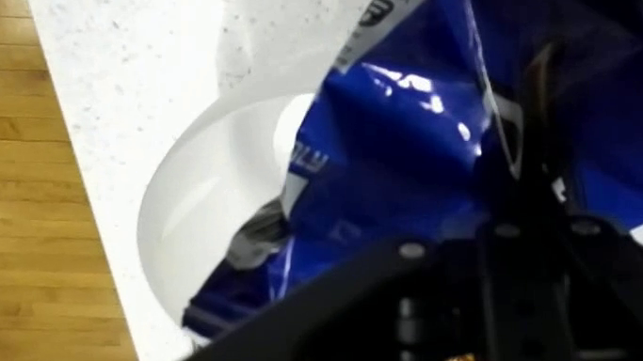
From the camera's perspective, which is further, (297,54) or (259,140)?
(259,140)

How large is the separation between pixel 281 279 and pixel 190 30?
20.9 cm

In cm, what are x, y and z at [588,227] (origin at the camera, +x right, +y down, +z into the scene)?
(5.0, 0.9, 12.6)

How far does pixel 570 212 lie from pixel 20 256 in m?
1.881

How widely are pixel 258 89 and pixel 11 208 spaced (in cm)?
160.9

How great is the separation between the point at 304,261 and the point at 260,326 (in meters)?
0.056

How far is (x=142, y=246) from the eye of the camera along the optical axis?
0.313m

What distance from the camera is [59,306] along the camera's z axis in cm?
194.3

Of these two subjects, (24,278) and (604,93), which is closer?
(604,93)

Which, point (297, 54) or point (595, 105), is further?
point (297, 54)

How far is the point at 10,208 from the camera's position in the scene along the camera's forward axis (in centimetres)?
171.5

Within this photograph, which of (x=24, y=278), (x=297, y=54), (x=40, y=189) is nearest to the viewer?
(x=297, y=54)

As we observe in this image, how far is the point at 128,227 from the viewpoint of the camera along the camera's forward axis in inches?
17.04

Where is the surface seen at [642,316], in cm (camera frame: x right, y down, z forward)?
(4.5, 1.9, 9.4)

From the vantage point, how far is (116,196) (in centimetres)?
41.7

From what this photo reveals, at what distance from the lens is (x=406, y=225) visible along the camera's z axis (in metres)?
0.158

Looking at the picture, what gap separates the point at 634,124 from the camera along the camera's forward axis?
14.3 cm

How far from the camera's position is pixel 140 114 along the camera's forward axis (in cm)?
37.7

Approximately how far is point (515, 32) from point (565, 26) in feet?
0.038

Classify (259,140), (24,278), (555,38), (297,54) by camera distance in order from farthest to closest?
(24,278) → (259,140) → (297,54) → (555,38)

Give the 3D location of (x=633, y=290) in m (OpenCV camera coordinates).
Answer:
(0.046, 0.016, 0.100)

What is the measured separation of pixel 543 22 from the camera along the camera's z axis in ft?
0.470

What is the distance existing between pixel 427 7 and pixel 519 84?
33 millimetres
